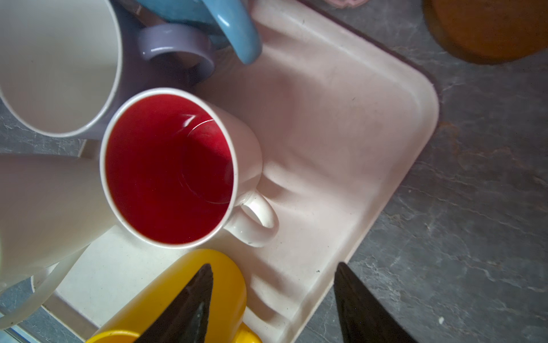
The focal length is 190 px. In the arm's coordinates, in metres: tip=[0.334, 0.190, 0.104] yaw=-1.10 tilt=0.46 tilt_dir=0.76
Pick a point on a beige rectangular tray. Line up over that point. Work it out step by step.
Beige rectangular tray: at (337, 107)
Spot straight below the gripper: (285, 222)
Error right in the image ~ 0.045 m
Error up in the image ~ 0.098 m
Image right, in the arm's axes = (cos(yaw), sin(yaw)) = (cos(-1.10), sin(-1.10)) = (0.454, -0.891)
Image up, in the arm's axes = (-sin(yaw), cos(yaw)) = (0.891, 0.454)
Move = error right * image right + error up * image up = 0.045 * (0.454, -0.891) + 0.098 * (0.891, 0.454) = (0.108, 0.004) m
New position = tip + move = (0.334, 0.190) + (0.108, 0.004) = (0.442, 0.194) m
Length of the move = sqrt(0.108**2 + 0.004**2) = 0.108 m
Lined up before the move (within 0.02 m)? 0.108 >= 0.02, so no
